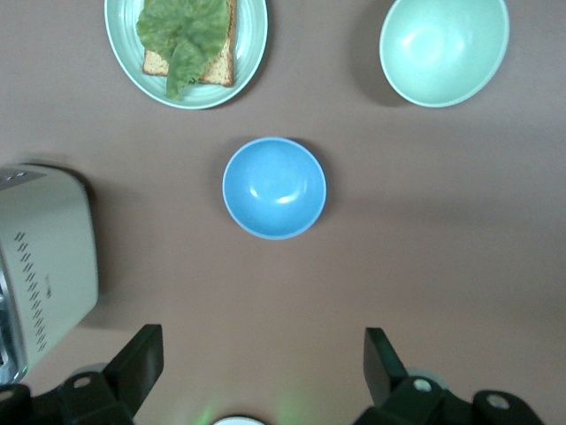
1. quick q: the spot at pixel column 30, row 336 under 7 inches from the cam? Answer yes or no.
No.
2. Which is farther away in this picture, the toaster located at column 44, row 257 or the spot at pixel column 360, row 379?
The spot at pixel column 360, row 379.
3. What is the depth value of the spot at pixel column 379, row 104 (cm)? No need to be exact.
45 centimetres.
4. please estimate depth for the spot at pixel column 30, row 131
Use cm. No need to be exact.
49 centimetres.
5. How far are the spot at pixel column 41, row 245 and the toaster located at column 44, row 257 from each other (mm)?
18 millimetres.
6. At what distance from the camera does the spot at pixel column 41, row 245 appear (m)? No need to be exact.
0.42 metres.
